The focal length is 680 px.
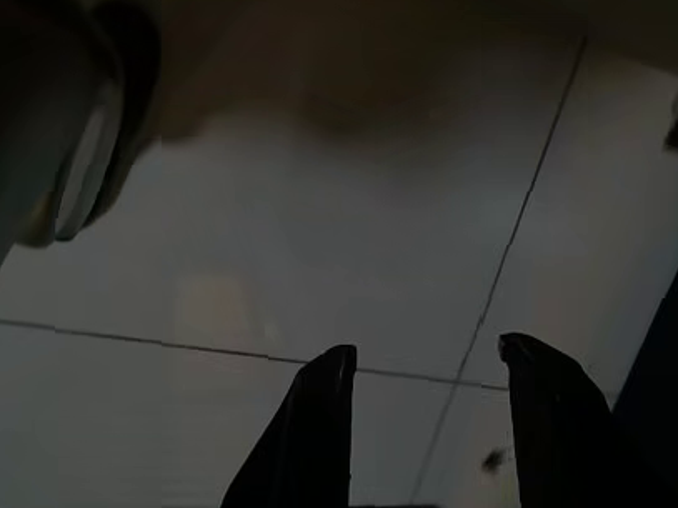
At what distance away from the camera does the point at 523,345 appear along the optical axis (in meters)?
0.099

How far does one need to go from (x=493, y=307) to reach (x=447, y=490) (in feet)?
0.850

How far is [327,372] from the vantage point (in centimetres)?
9.5

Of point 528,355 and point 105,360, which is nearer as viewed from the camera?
point 528,355

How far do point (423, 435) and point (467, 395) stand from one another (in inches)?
2.84

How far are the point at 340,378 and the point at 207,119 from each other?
0.561 meters

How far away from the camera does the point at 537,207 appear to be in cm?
73.6

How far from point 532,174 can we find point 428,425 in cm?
32.7

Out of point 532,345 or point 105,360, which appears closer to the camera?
point 532,345

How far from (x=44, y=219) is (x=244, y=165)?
0.416 meters

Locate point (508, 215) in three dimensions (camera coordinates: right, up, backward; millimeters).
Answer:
(188, 43, -735)

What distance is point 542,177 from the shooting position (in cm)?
72.3

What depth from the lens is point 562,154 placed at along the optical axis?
0.717m

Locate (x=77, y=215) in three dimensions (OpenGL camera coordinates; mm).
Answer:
(-114, 17, -302)

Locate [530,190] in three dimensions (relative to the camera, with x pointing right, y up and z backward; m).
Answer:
(0.210, 0.070, -0.728)

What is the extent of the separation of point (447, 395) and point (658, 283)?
0.299 metres

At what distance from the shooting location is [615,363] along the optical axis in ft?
2.806

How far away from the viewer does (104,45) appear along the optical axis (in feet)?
0.885

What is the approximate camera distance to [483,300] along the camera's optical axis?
771 millimetres

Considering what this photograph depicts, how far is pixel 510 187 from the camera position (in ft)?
2.366
